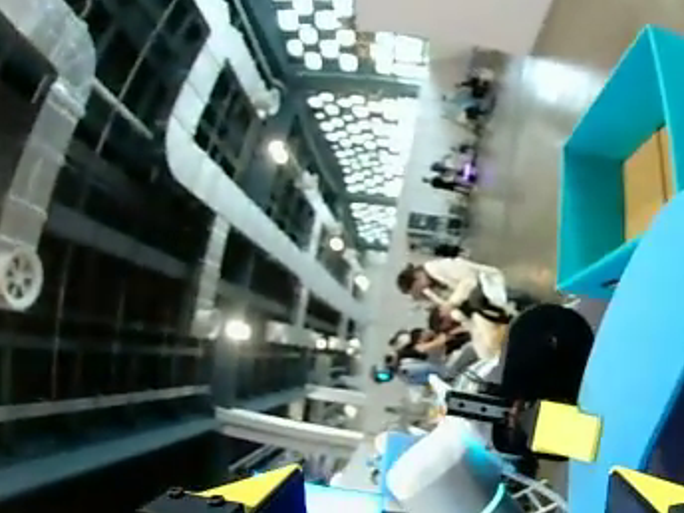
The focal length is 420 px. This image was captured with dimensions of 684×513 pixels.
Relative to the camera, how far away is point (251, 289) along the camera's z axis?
7760 mm

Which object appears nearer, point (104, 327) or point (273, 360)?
point (104, 327)

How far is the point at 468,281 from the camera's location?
2.697 m

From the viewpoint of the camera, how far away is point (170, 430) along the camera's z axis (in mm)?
5691

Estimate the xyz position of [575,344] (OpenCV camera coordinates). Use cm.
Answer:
(16.3, 6.0, 25.7)

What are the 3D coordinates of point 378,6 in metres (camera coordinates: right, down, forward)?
(0.268, -3.577, 5.247)

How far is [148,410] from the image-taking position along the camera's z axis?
559.2 cm

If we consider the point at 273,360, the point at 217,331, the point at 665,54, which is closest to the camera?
the point at 665,54

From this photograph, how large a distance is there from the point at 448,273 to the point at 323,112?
618.4 cm

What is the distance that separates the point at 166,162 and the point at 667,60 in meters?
5.825

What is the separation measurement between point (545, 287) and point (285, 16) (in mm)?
6150

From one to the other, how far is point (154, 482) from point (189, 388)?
5.789 feet

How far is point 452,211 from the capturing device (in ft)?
24.624

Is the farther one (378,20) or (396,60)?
(396,60)

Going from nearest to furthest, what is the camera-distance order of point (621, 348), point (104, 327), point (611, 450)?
1. point (611, 450)
2. point (621, 348)
3. point (104, 327)

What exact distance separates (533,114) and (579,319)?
509.4 cm

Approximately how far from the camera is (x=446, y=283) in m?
2.842

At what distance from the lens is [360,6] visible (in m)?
5.330

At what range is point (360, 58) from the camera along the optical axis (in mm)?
7188

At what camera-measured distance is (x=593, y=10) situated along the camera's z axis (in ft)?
9.177

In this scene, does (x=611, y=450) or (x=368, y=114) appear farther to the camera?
(x=368, y=114)

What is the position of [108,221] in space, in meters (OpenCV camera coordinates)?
(-2.931, -0.527, 4.611)

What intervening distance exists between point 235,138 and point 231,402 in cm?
455.2
